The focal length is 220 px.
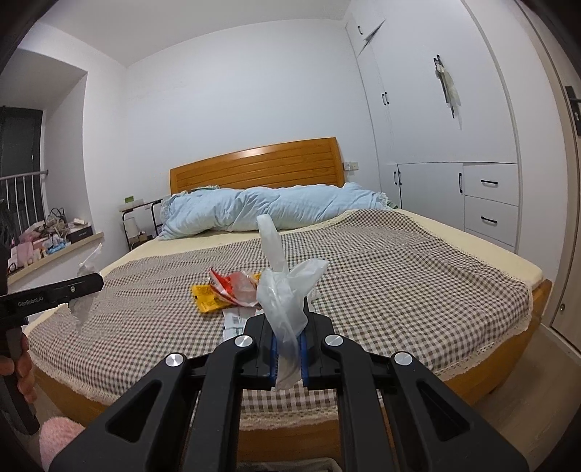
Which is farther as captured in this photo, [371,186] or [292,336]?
[371,186]

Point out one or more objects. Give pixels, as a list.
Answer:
- thin clear plastic bag (287, 290)

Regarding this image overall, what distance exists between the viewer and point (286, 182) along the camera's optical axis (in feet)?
6.95

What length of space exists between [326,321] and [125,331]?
511mm

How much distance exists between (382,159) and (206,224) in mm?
1818

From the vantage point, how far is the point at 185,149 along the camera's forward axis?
6.689 feet

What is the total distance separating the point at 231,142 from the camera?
6.773ft

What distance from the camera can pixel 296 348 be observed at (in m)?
0.08

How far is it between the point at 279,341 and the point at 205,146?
2.37 metres

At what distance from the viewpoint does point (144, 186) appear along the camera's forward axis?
207.8 centimetres

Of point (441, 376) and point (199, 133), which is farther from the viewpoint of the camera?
point (199, 133)

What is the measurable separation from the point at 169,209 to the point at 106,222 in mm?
870

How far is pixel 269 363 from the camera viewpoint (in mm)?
69

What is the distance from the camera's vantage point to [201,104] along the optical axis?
193.1 cm

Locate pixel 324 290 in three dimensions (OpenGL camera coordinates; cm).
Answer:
(8.0, -11.3, -49.6)

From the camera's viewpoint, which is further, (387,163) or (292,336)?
(387,163)

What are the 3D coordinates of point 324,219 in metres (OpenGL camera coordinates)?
(0.172, 0.103, -1.063)

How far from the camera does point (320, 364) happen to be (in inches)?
2.66
